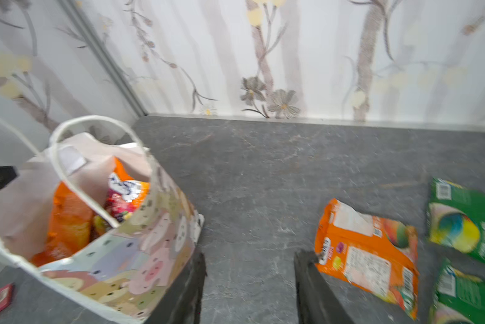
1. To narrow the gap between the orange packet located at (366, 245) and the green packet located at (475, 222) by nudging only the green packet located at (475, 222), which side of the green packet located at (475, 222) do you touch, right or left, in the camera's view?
right
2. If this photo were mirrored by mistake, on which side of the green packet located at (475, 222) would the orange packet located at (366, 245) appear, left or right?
right
